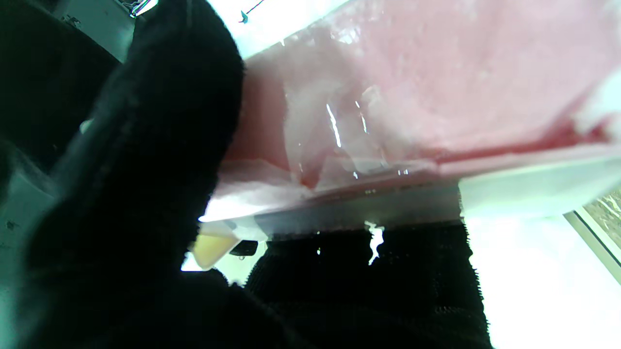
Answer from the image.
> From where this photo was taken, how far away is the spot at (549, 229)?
45.2 centimeters.
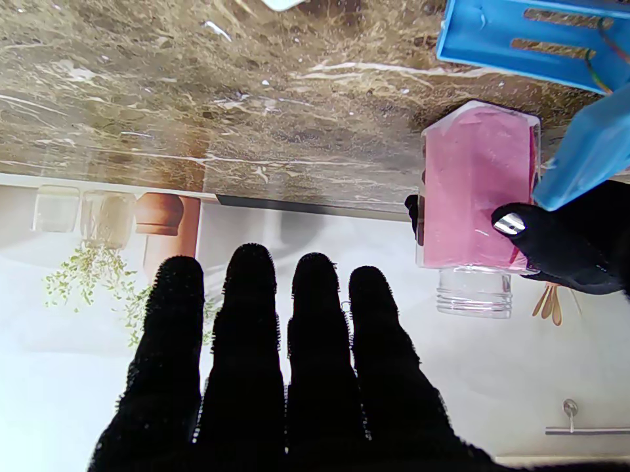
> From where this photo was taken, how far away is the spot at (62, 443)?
58.1 centimeters.
